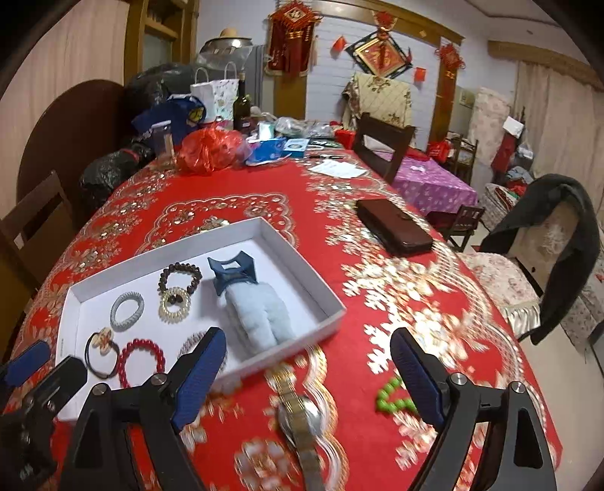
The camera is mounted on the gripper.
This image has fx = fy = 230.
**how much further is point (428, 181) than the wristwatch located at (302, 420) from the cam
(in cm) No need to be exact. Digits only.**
158

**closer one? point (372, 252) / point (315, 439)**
point (315, 439)

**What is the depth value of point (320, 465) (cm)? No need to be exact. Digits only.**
12

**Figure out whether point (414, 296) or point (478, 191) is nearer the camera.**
point (414, 296)

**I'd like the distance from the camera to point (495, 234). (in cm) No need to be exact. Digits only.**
93

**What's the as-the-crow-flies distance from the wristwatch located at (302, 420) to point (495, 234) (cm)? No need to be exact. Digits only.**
131

